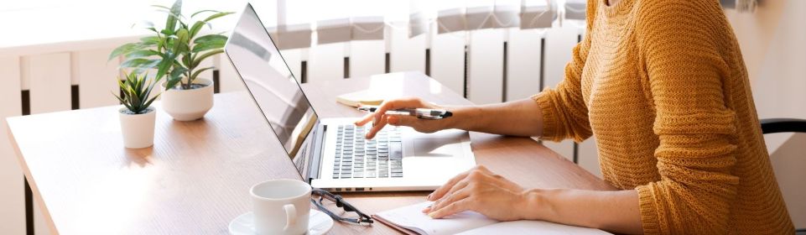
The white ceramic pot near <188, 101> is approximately 0.3 feet in width.
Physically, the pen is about 0.5 feet in length.
